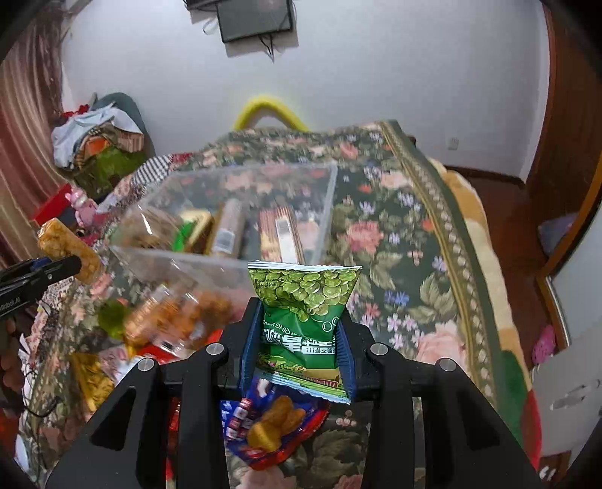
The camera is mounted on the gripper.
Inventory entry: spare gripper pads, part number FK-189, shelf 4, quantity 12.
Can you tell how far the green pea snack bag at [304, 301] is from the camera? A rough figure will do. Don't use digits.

ten centimetres

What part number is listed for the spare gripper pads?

FK-189

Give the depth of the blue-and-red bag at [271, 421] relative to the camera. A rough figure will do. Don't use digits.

twelve centimetres

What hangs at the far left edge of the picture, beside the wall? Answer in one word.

Curtain

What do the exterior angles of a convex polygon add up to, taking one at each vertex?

They always add up to 360 degrees.

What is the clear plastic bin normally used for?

It is normally used for storing and organizing items.

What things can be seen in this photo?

There are snack packets, a clear plastic bin, a floral cloth, a pile of fabric, a curtain and black gripper jaws.

